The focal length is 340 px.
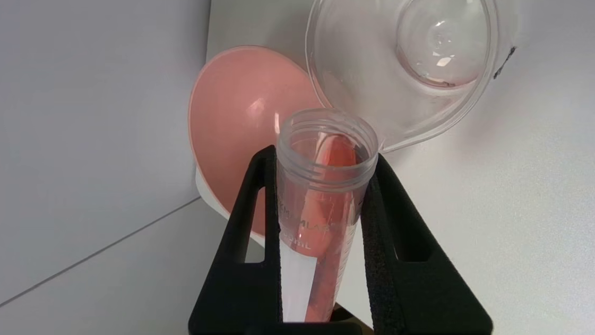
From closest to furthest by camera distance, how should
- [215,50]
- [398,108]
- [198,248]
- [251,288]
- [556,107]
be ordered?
[251,288]
[556,107]
[398,108]
[215,50]
[198,248]

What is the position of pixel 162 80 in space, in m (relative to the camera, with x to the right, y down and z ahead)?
(-0.128, -0.082, 0.320)

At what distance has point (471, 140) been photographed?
24.4 centimetres

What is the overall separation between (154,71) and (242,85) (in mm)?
92

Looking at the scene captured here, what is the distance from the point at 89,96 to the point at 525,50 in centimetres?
31.0

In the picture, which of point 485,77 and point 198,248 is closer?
point 485,77

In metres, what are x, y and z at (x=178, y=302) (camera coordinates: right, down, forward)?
(-0.200, 0.227, 0.565)

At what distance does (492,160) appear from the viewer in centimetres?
24.1

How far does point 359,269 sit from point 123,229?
25.8cm

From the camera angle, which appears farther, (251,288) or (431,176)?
(431,176)

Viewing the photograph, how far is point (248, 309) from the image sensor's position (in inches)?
2.73

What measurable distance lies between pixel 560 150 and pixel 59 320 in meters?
0.474

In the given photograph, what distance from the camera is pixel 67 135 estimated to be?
0.878ft

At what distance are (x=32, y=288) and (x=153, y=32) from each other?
261 millimetres

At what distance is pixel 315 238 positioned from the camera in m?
0.117

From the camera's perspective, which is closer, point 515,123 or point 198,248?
point 515,123

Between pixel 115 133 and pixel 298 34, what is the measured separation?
7.30 inches

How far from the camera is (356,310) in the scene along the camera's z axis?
0.370 m

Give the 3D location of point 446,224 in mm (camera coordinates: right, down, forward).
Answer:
(119, 46, 277)

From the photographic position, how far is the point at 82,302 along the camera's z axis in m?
0.372

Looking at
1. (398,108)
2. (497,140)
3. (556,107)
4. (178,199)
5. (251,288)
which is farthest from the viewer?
(178,199)

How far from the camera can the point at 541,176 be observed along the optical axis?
22.7 centimetres

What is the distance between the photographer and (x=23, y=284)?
11.79 inches
